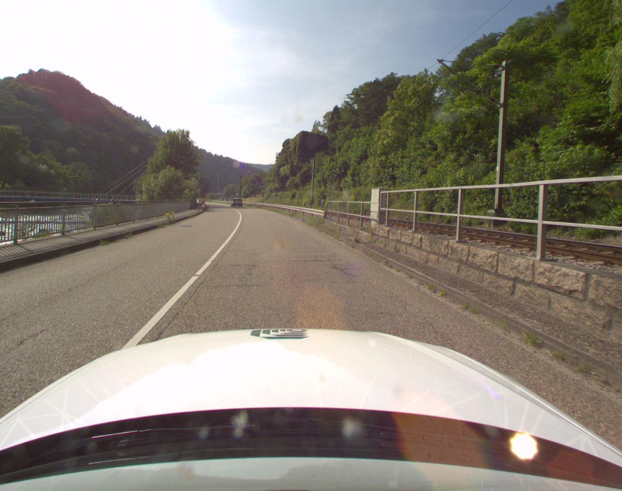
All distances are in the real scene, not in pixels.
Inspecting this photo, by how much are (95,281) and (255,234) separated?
942 centimetres

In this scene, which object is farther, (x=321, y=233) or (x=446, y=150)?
(x=446, y=150)

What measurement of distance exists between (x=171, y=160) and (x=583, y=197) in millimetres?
60798

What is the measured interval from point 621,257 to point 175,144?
68583mm

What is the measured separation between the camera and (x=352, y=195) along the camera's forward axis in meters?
36.5

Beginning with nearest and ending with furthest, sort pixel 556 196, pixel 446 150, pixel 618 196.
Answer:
pixel 618 196
pixel 556 196
pixel 446 150

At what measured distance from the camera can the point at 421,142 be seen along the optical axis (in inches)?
1231

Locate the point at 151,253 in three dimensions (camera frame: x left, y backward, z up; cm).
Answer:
(463, -963, -24)

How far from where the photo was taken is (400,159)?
3305 centimetres

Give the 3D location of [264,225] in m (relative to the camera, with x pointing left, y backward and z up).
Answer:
(2.87, -20.23, 1.19)

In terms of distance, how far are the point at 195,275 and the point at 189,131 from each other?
6704cm

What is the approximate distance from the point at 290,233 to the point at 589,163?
36.6ft

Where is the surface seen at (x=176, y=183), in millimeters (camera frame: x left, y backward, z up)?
(18662, -45152, 8364)

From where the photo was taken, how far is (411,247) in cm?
874

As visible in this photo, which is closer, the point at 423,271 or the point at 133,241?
the point at 423,271

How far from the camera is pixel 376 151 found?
39.7m

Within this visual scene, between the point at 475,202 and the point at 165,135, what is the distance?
6224 centimetres

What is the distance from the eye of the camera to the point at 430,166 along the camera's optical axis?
28696mm

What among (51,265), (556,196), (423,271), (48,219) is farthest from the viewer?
(556,196)

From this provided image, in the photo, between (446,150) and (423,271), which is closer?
(423,271)

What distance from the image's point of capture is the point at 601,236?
11.6m

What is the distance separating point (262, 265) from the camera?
8.18 m

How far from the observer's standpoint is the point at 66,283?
6.12 metres
